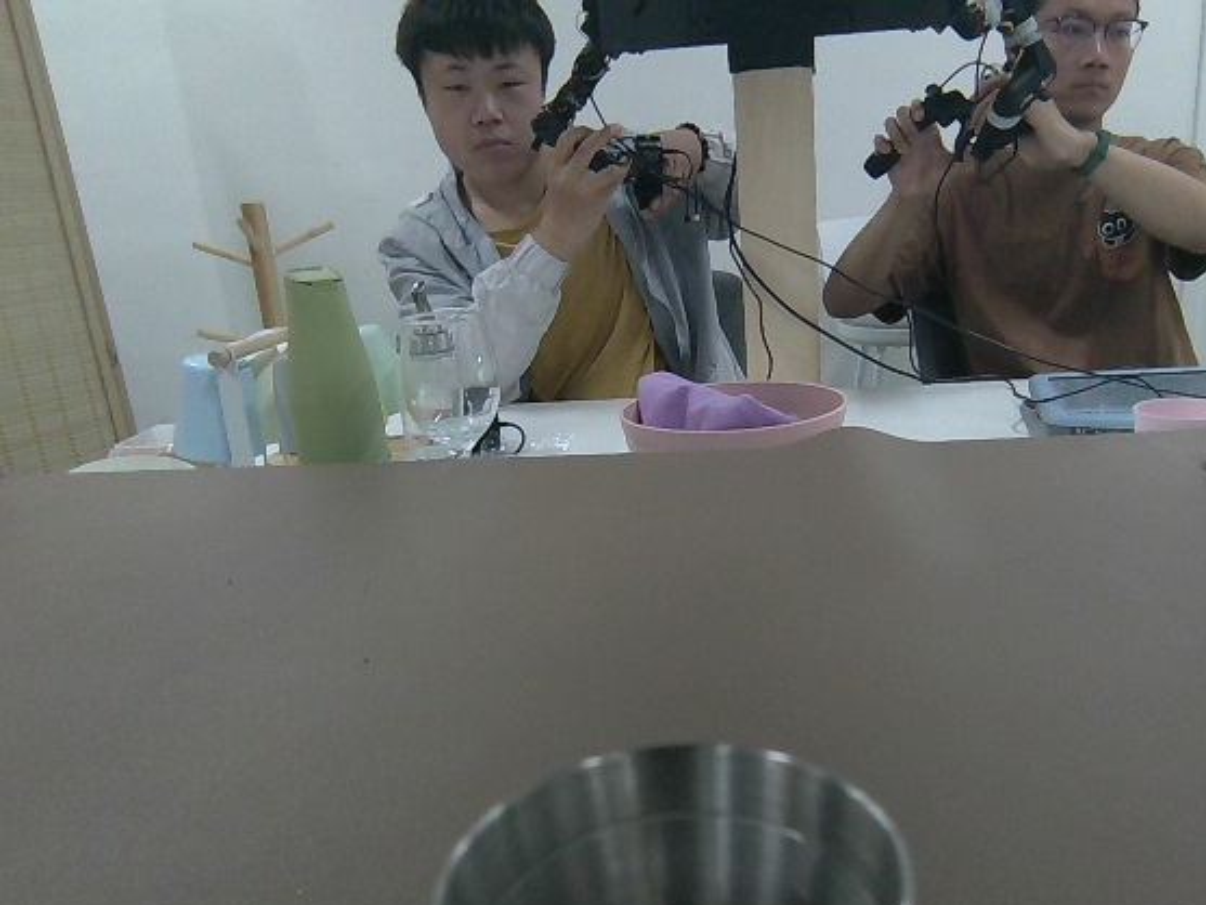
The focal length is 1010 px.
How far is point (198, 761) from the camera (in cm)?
35.1
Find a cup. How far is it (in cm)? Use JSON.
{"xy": [704, 888], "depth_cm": 12.2}
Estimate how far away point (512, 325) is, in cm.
134.8
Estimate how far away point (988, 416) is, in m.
1.155
